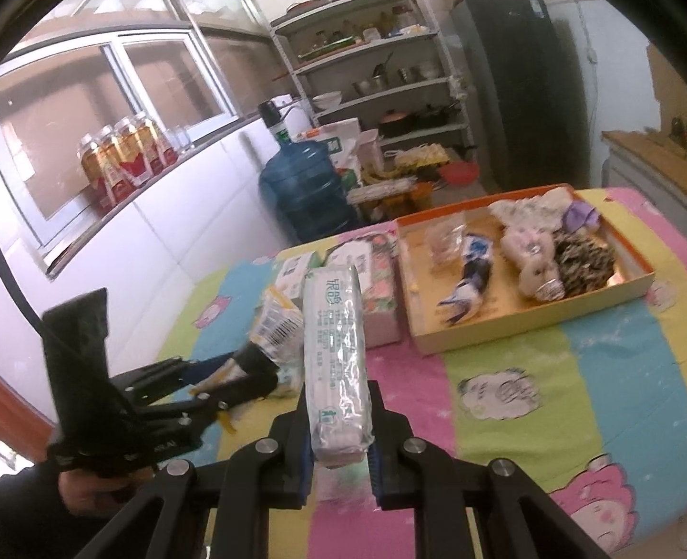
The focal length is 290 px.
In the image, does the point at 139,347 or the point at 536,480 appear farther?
the point at 139,347

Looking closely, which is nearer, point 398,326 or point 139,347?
point 398,326

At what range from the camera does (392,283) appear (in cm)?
30.6

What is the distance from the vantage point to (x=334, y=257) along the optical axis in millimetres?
361

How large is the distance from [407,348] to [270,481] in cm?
24.2

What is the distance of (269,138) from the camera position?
46.68 inches

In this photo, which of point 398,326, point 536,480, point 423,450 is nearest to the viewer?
point 423,450

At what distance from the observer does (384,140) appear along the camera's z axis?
186.9 cm

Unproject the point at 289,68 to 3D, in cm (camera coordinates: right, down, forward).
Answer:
(-33.8, -137.9, 151.5)

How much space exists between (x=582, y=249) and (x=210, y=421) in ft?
1.230

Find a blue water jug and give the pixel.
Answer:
[302, 193]

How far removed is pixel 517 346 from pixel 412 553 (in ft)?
0.670

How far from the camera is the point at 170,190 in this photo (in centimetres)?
61.5

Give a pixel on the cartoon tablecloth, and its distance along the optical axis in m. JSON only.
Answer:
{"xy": [584, 384], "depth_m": 0.179}

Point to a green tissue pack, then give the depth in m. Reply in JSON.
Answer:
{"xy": [338, 355], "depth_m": 0.092}

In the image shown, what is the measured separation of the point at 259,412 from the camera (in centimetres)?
29.5

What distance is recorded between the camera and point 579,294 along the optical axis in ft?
0.751

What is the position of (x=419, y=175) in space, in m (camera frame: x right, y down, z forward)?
(0.360, -0.505, 1.315)

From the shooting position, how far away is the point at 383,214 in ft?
3.587

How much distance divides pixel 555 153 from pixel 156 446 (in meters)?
2.270
